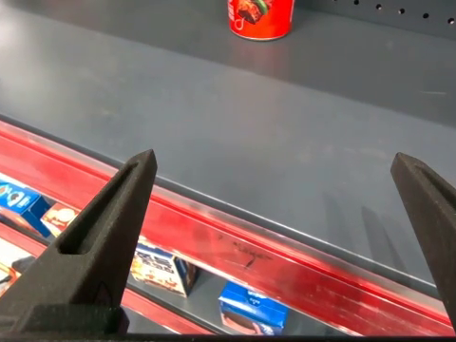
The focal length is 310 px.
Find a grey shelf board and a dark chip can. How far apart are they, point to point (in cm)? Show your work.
Grey shelf board: at (275, 122), depth ~ 22.2 cm
Dark chip can: at (258, 17), depth ~ 28.1 cm
Offset in the image plane ~ 10.5 cm
Depth offset = 28.1 - 22.2 = 5.9 cm
Distance = sqrt(offset in the image plane**2 + depth offset**2) = sqrt(10.5**2 + 5.9**2) = 12.0 cm
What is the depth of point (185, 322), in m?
0.480
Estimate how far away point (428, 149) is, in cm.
20.7
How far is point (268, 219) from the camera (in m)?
0.174
